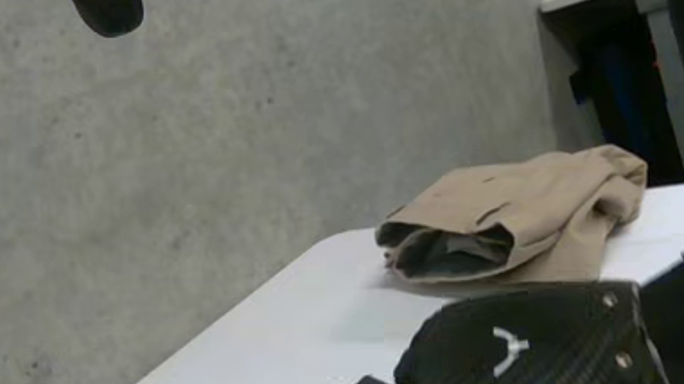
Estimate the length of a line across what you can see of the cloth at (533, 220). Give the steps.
Actual size ~ 25.3 cm
Edge pixels: (377, 241), (639, 207)
Size in the image = sqrt((639 - 377)**2 + (241 - 207)**2) = 264 px
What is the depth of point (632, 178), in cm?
71.1
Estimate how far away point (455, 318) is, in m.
0.305
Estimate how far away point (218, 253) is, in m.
0.866
